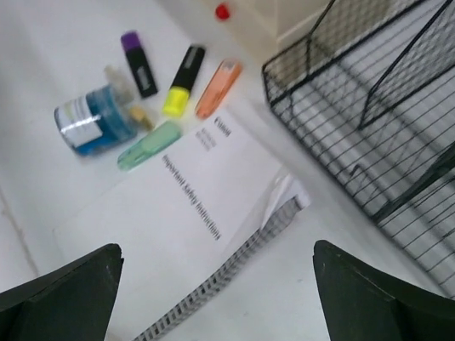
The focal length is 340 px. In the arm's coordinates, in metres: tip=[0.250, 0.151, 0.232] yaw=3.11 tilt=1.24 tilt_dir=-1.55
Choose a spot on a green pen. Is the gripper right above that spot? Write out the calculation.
Green pen: pixel (165, 133)
Where the gripper would land: (253, 297)
Offset right in the image ≈ -0.098 m
Offset up in the image ≈ 0.191 m
Image right, in the arm's axes = (cos(yaw), sin(yaw)) = (cos(3.11), sin(3.11)) = (-1.000, 0.032)
Image up, in the arm's axes = (-sin(yaw), cos(yaw)) = (-0.032, -1.000)
Move = offset right · image right + offset up · image up = -0.098 · (-1.000, 0.032) + 0.191 · (-0.032, -1.000) = (0.092, -0.194) m
Target = tip + move = (0.250, 0.151) + (0.092, -0.194) = (0.342, -0.043) m
Length of the move = √(0.092² + (-0.194)²) = 0.215 m
Lined up (within 0.02 m)? 0.215 ≥ 0.02, so no
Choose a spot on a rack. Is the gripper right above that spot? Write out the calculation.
Rack: pixel (415, 57)
Where the gripper would land: (253, 297)
Offset right in the image ≈ 0.200 m
Offset up in the image ≈ 0.265 m
Image right, in the arm's axes = (cos(yaw), sin(yaw)) = (cos(3.11), sin(3.11)) = (-1.000, 0.032)
Image up, in the arm's axes = (-sin(yaw), cos(yaw)) = (-0.032, -1.000)
Move = offset right · image right + offset up · image up = 0.200 · (-1.000, 0.032) + 0.265 · (-0.032, -1.000) = (-0.208, -0.259) m
Target = tip + move = (0.250, 0.151) + (-0.208, -0.259) = (0.042, -0.108) m
Length of the move = √((-0.208)² + (-0.259)²) = 0.332 m
Lined up (within 0.02 m)? 0.332 ≥ 0.02, so no
